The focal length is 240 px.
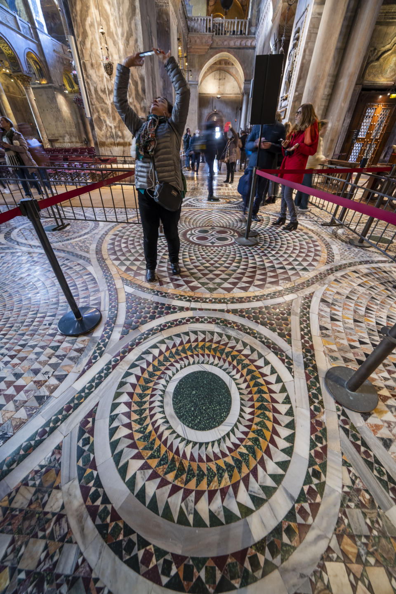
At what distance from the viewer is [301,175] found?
14.5 ft

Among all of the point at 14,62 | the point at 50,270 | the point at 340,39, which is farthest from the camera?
the point at 14,62

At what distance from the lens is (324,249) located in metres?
3.56

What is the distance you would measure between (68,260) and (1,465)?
2.50 m

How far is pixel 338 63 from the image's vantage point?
280 inches

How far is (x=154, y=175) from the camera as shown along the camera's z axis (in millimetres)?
2086

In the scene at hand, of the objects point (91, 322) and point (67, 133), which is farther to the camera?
point (67, 133)

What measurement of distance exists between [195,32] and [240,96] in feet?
22.6

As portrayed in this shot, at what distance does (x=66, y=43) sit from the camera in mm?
19344

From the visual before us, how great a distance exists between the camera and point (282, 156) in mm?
4012

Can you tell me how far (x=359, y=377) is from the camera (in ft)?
5.06

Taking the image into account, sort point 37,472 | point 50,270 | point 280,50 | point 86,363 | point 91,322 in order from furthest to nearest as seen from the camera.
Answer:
point 280,50 → point 50,270 → point 91,322 → point 86,363 → point 37,472

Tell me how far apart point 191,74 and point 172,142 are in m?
20.9

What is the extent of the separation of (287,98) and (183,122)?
8.66 meters

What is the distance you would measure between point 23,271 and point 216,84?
85.1 ft

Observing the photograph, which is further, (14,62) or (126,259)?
(14,62)

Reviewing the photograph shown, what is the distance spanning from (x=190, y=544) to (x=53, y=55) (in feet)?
87.4

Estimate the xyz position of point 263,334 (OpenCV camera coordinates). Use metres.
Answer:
(0.55, 0.32, 2.05)

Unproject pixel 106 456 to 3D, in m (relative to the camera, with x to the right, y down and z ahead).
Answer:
(-0.49, 0.86, 1.30)

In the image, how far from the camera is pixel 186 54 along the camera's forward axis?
15.7 m

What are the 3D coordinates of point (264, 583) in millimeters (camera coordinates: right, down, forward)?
(259, 1120, 946)

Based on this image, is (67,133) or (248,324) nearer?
(248,324)

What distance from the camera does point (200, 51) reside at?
642 inches
